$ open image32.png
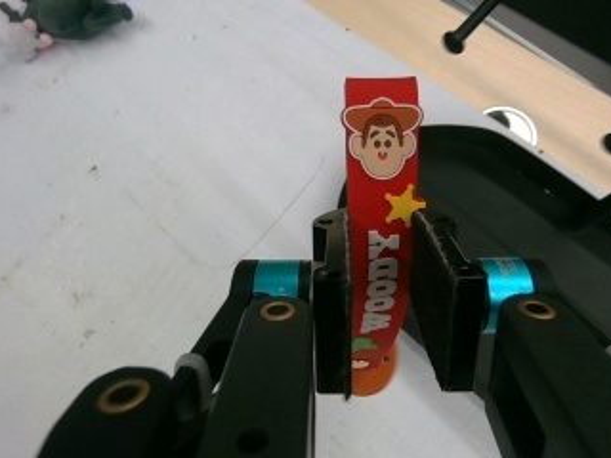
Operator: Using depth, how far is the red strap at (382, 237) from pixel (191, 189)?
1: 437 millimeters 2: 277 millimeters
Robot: 2
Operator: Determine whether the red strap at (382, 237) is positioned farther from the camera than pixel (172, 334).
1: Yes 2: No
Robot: 2
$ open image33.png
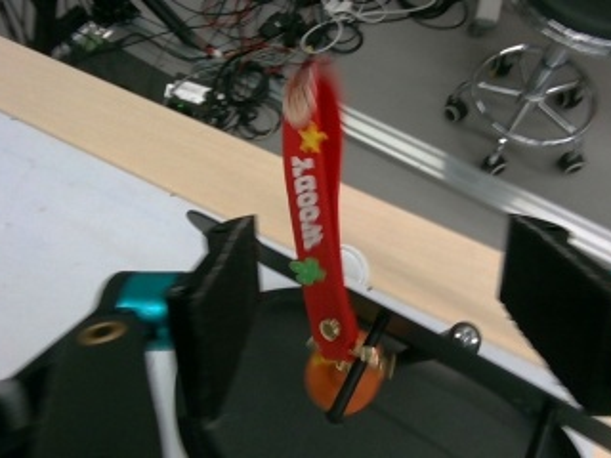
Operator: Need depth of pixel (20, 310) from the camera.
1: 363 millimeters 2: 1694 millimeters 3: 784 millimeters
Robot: 1
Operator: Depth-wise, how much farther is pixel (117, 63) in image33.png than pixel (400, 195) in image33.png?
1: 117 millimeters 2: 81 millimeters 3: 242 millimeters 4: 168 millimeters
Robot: 3
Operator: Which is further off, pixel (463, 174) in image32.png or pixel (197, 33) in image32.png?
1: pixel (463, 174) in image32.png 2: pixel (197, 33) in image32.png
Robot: 2
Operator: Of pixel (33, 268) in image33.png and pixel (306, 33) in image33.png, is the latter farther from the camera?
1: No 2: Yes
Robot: 2
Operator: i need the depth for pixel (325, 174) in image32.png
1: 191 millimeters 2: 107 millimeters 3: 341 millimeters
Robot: 3
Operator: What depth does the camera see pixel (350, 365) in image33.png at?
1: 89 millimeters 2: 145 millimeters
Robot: 2
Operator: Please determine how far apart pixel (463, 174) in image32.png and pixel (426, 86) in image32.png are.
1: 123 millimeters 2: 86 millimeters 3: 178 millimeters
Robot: 2
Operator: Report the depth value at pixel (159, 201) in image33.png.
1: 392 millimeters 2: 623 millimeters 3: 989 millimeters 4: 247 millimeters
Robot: 1
